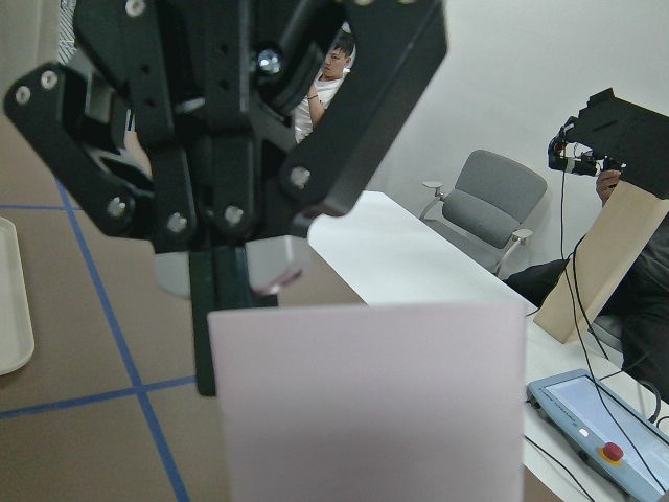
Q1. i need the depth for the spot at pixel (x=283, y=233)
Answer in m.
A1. Depth: 0.134 m.

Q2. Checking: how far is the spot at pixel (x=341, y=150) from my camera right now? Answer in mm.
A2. Maybe 126 mm.

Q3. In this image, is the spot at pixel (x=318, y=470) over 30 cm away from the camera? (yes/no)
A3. No

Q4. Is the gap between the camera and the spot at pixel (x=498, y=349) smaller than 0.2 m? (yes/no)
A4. Yes

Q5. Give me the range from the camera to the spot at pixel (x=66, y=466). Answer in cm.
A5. Roughly 41.5 cm.

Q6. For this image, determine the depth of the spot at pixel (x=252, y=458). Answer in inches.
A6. Depth: 4.2 in.

